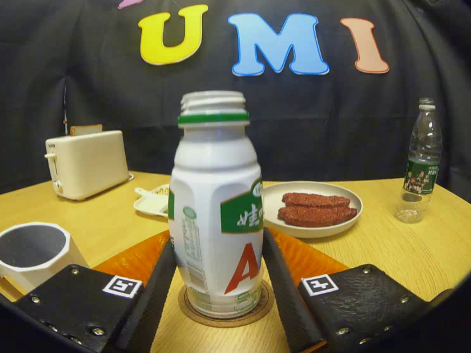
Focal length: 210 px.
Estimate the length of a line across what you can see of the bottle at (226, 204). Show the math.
Actual span: about 5.1 cm
Edges: (168, 204), (261, 204)
Span in pixels = 261 - 168 = 93 px
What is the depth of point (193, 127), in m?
0.10
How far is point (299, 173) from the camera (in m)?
0.69
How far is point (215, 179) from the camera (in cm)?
9.7
